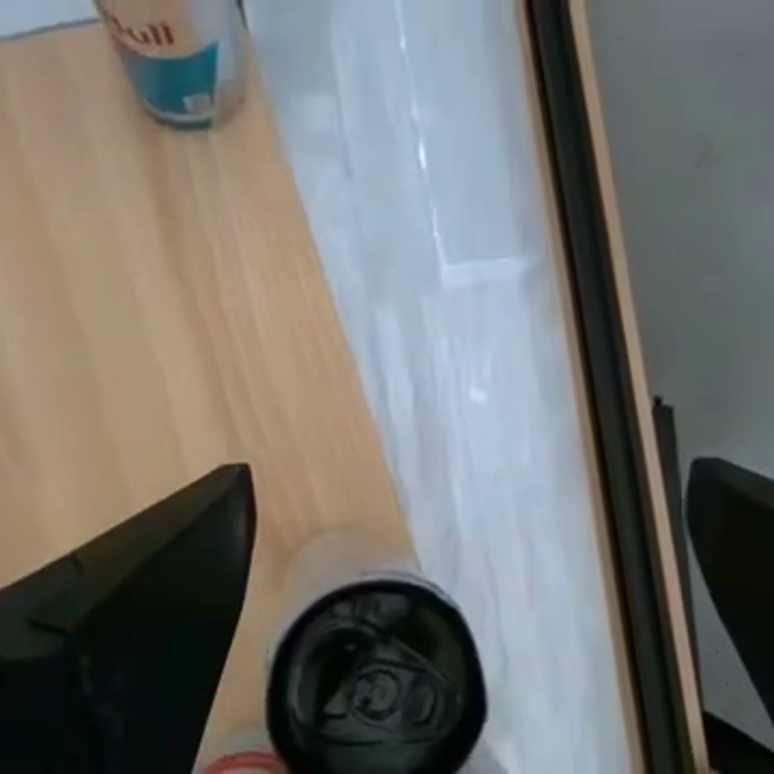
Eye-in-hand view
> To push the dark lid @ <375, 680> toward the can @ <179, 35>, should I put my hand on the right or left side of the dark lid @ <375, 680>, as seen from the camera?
right
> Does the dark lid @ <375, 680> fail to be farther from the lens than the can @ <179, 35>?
yes
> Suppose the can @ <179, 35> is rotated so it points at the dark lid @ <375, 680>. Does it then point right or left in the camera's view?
right
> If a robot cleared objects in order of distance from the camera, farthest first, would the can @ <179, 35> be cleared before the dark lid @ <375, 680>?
yes
